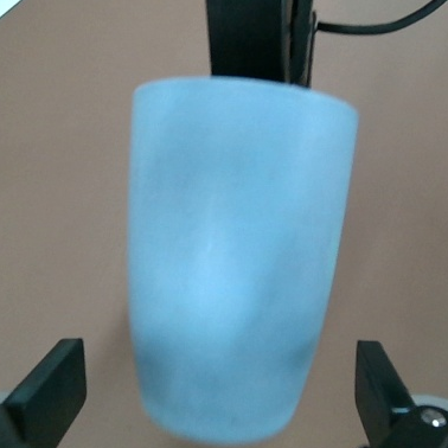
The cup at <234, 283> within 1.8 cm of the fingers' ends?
no
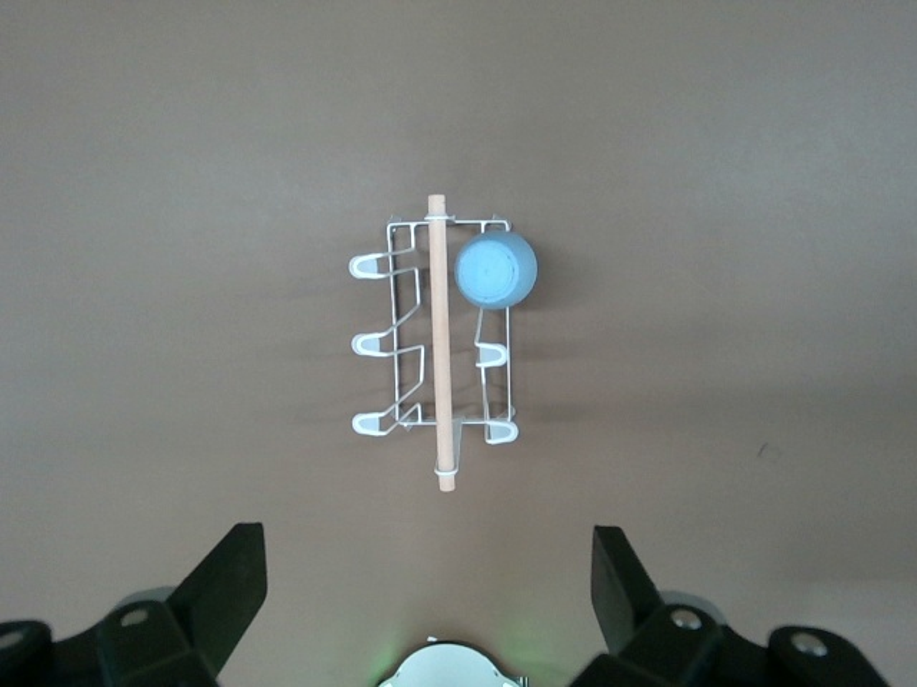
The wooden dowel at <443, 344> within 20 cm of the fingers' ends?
no
